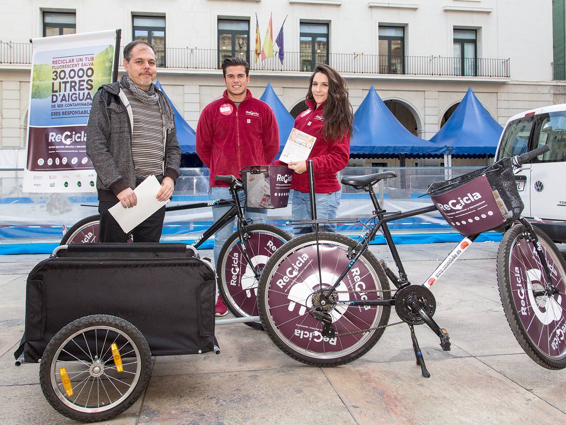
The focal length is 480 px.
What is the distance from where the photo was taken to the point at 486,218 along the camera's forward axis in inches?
102

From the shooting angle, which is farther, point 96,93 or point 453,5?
point 453,5

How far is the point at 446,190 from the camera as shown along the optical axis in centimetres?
268

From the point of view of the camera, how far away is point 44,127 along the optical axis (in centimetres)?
502

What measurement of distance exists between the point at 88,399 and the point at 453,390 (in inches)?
72.6

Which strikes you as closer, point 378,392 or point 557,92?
point 378,392

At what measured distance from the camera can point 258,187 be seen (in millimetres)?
3126

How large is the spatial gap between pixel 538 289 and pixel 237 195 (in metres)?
2.02

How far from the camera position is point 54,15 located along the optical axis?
65.2 feet

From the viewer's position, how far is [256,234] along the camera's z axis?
11.6 feet

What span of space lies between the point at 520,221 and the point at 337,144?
50.0 inches

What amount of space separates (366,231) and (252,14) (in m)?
19.9

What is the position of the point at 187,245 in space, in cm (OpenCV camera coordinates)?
(-50, 17, 250)

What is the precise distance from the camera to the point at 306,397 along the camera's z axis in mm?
2428

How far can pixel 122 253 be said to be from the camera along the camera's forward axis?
2.41 m

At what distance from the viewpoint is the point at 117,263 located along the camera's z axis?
7.56 ft

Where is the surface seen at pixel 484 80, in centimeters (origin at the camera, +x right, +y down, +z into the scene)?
(911, -600, 2183)

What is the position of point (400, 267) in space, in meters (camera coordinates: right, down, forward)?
(0.70, 0.32, 2.86)

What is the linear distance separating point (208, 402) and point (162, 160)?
1.68 meters

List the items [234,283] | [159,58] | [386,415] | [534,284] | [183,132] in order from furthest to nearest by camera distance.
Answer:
[159,58]
[183,132]
[234,283]
[534,284]
[386,415]

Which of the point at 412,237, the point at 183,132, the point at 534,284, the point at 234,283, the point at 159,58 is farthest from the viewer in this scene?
the point at 159,58

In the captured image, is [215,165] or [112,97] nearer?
[112,97]

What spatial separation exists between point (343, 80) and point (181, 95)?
703 inches
